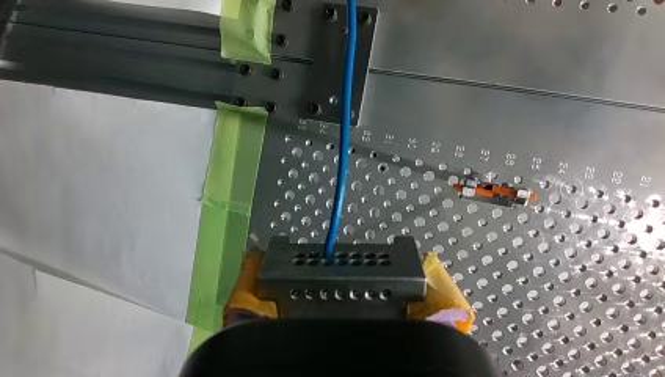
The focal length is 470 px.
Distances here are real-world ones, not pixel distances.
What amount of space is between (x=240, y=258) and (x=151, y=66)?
20.8cm

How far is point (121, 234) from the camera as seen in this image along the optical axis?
47.9cm

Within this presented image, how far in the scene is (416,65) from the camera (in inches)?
15.68

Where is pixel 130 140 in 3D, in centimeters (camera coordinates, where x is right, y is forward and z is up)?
(-20.1, 46.9, 6.1)

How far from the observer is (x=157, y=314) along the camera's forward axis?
1.548ft

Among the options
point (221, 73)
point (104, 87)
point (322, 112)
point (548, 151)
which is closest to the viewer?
point (548, 151)

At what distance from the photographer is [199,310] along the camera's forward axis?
1.507 feet

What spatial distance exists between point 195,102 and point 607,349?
418 mm

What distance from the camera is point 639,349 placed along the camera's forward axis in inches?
14.63

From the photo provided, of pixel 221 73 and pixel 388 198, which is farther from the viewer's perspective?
pixel 221 73

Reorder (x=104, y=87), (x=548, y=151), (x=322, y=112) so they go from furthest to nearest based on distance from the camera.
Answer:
(x=104, y=87) > (x=322, y=112) > (x=548, y=151)

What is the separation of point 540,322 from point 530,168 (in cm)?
12.6

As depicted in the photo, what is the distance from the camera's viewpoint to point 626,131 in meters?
0.36

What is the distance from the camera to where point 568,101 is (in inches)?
14.68

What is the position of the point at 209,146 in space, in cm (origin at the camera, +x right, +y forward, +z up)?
(-11.9, 44.8, 5.2)

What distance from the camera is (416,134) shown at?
402mm

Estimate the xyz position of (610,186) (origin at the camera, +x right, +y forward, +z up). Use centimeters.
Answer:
(21.5, 36.9, 1.2)

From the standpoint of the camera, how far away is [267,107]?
0.43 m

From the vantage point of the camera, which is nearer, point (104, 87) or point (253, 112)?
point (253, 112)

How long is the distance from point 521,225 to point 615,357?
0.13m

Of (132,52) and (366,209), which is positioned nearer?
(366,209)

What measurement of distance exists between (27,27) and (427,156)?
44.0 centimetres

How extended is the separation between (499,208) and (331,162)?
0.484 ft
